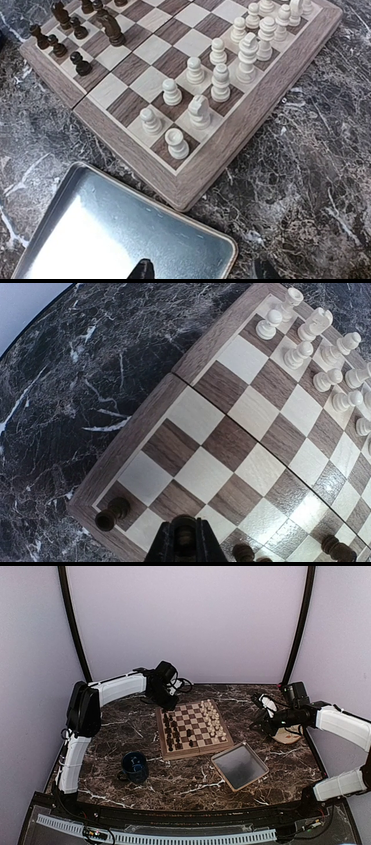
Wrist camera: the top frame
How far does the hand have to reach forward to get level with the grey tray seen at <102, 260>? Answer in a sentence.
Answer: In the gripper's forward direction, the gap from the tips to the grey tray seen at <102, 260> measures 8.7 cm.
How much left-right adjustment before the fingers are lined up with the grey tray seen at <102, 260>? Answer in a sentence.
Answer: Lining my fingers up with the grey tray seen at <102, 260> takes a sideways move of 8.8 cm left.
